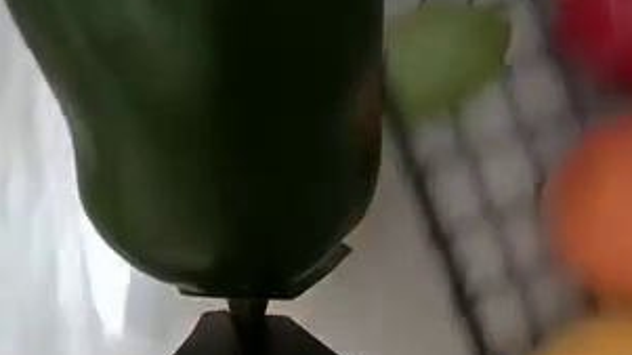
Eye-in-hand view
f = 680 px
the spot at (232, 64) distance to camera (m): 0.08
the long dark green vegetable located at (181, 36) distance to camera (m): 0.08
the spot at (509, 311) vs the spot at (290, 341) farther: spot at (509, 311)
